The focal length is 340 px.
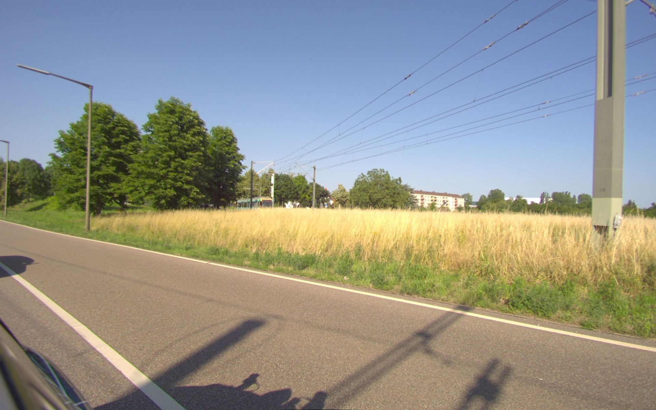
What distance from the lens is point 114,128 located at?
110ft

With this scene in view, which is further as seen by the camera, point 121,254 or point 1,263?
point 121,254

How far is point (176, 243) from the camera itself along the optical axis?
47.5 ft

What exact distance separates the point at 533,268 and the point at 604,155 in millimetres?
2747

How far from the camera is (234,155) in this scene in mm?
37403

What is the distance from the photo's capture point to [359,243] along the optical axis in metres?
8.63

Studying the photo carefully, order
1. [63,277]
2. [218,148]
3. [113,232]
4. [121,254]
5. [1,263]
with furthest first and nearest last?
[218,148], [113,232], [121,254], [1,263], [63,277]

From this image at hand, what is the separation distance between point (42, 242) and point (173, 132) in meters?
15.7

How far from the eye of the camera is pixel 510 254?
6.57 m

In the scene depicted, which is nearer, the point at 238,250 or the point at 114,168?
the point at 238,250

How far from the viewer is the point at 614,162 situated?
6.66 m

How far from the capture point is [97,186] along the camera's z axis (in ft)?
103

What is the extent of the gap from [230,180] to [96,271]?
101ft

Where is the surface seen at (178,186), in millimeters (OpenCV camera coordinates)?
(-12198, -1408, 28694)

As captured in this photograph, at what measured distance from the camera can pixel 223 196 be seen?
36234mm

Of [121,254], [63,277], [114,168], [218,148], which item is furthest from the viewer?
[218,148]

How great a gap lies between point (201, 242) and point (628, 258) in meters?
12.4

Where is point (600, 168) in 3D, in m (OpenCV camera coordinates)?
(5.57, -0.69, 6.85)

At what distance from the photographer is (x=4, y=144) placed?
130ft

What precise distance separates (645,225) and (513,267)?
280 centimetres

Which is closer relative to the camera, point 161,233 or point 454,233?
point 454,233

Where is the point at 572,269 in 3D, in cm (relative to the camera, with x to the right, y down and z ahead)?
(424, 109, 580)

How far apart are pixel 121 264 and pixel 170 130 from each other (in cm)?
2312
